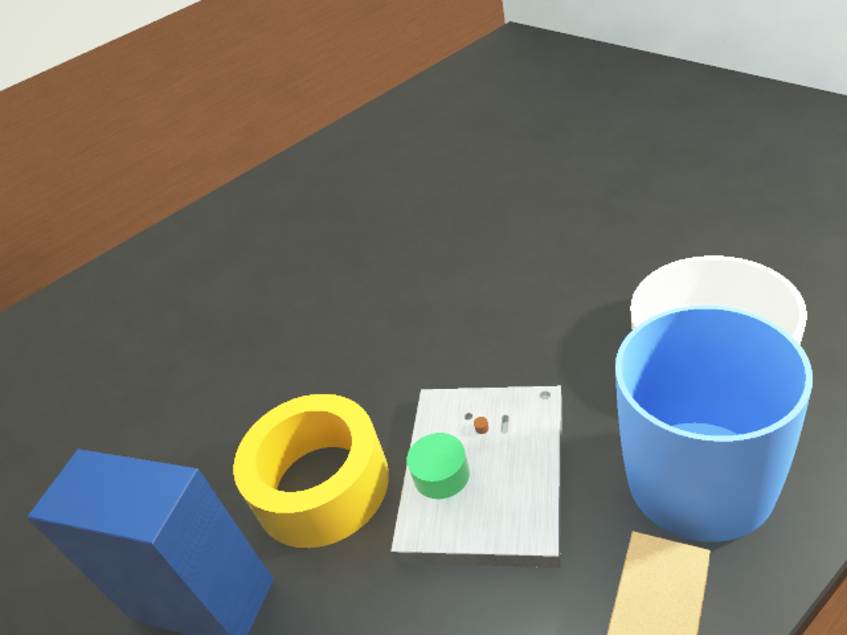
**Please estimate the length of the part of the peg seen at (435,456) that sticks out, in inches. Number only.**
1

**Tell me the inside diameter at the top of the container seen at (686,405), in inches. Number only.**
4

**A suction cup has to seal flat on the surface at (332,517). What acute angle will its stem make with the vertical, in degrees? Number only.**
90

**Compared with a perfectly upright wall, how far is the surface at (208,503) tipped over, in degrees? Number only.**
0

